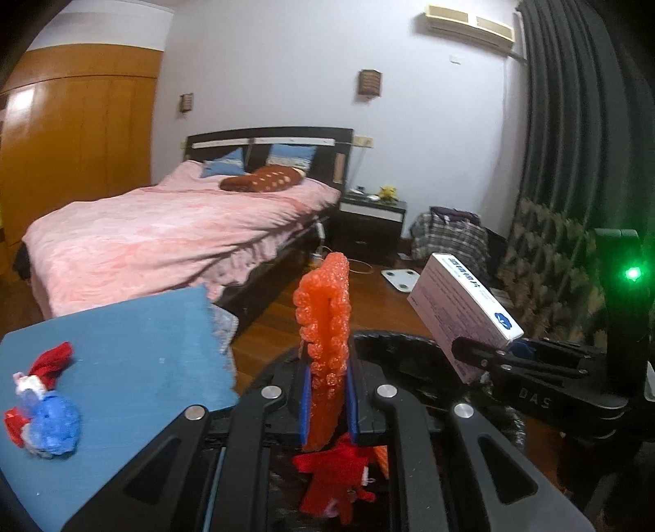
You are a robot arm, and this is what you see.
What distance is the spot at pixel <391, 226> from the camera at? -> about 1.71 m
Which is closer to the camera if you compare the spot at pixel <219, 225> and the spot at pixel <470, 105>? -> the spot at pixel <219, 225>
How far off is the spot at pixel <518, 134> from whoever took this picture? -> about 1.39 m
Compute the depth of the spot at pixel <262, 209> in camera coordinates. -> about 1.12 m
How far is the spot at pixel <470, 105> located from the spot at pixel <438, 109>? -> about 0.30 m
